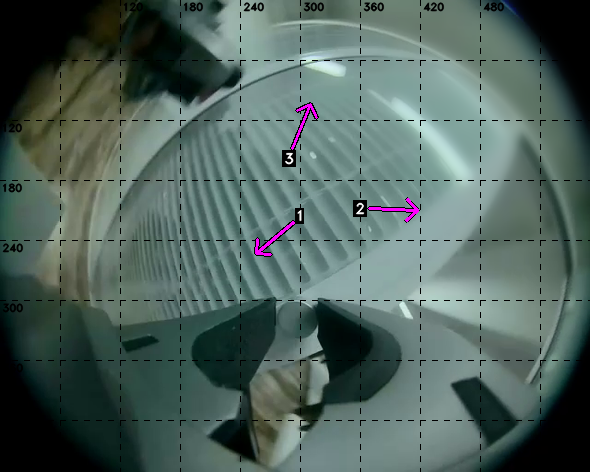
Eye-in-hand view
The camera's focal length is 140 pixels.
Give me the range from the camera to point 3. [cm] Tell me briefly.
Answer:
The camera is 18.7 centimetres from point 3.
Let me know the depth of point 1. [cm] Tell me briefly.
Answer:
About 15.4 centimetres from the camera.
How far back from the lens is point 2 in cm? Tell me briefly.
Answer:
That's 12.1 centimetres.
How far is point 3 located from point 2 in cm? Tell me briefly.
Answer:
Approximately 23.1 centimetres.
